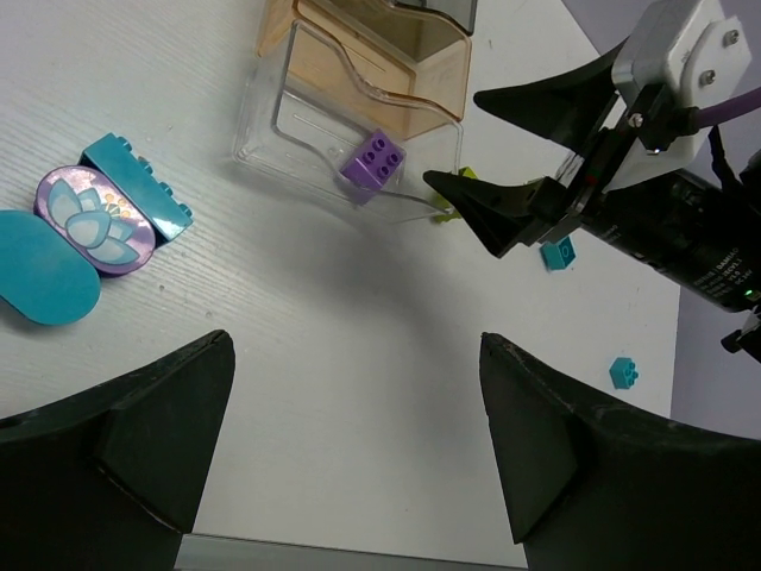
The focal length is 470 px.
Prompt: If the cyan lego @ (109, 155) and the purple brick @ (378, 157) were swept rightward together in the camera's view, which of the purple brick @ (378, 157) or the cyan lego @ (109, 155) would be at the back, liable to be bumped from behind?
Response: the cyan lego

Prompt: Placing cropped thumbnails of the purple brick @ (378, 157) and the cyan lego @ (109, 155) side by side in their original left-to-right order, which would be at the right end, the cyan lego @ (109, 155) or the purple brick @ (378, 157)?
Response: the purple brick

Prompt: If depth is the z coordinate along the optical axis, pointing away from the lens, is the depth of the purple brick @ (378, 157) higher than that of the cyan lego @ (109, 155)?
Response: yes

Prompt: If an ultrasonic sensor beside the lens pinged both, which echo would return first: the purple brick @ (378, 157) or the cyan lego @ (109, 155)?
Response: the cyan lego

